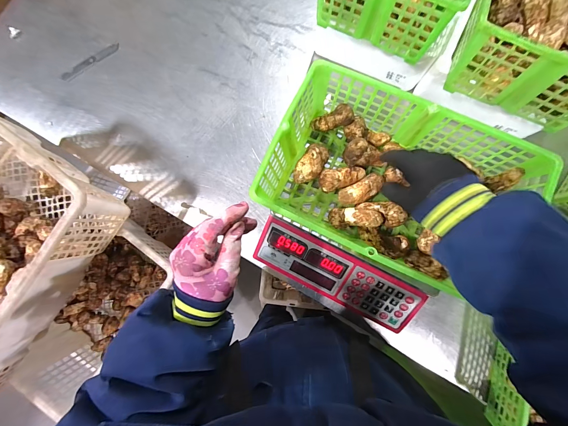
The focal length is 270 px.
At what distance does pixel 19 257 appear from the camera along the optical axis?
0.513 meters

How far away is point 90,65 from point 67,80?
0.206ft

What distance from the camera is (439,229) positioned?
0.278 m

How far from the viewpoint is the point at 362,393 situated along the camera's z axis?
0.342m

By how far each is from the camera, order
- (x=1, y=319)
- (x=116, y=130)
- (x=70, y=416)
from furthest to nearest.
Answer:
1. (x=116, y=130)
2. (x=1, y=319)
3. (x=70, y=416)

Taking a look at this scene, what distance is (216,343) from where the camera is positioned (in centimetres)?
27.3

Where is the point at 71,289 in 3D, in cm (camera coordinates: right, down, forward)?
(-39.8, 14.3, 50.1)

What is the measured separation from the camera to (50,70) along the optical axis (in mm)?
619

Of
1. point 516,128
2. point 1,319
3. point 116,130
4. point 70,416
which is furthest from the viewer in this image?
point 116,130

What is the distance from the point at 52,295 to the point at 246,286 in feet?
2.693

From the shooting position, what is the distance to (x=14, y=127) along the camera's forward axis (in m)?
0.506

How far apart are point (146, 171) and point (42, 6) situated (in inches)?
18.63

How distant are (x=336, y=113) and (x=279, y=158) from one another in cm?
11.2

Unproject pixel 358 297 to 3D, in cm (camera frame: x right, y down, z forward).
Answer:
(13.2, 15.0, 47.3)

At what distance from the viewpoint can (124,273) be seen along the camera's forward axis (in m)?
0.646

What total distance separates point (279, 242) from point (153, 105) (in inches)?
16.08

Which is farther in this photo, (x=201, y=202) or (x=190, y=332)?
(x=201, y=202)

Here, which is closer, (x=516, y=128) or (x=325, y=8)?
(x=325, y=8)

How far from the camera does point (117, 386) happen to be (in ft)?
0.839

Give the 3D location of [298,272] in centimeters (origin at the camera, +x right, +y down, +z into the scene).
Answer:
(2.8, 11.0, 49.3)

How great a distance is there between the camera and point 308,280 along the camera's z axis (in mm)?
494

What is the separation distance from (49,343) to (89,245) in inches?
13.28

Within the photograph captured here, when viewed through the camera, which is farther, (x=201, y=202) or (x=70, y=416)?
(x=201, y=202)
